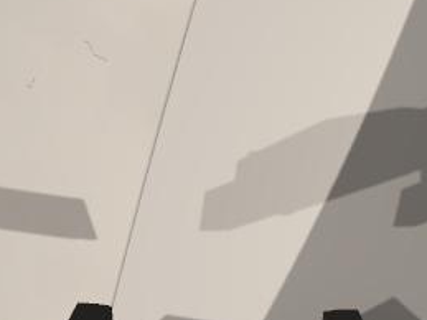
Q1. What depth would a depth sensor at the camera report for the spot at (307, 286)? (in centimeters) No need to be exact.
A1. 20 cm.

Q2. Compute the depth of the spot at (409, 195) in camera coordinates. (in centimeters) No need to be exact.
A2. 19 cm.

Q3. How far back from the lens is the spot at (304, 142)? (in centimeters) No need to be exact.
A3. 19 cm.

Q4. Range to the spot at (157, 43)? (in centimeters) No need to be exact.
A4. 18 cm.

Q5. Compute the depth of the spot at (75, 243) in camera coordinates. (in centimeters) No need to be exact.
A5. 20 cm.

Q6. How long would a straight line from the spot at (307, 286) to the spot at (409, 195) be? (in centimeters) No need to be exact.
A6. 6 cm.

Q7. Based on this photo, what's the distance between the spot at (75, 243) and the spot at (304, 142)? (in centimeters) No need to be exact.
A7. 10 cm.

